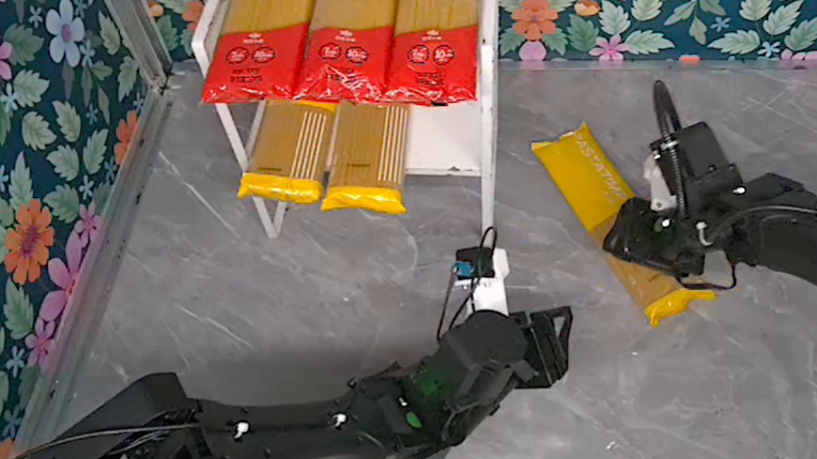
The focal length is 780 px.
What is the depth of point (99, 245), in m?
1.090
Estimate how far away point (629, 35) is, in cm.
122.9
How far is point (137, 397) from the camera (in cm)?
47.6
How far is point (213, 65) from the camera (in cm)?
75.5
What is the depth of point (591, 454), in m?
0.867
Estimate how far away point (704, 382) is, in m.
0.917
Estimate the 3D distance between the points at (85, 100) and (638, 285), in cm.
79.2
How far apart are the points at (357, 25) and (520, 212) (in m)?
0.397
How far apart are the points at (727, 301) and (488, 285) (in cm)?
36.3
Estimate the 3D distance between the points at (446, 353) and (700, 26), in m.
0.756
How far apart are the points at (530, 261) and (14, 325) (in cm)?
62.6
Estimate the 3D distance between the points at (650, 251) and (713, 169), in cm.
13.7
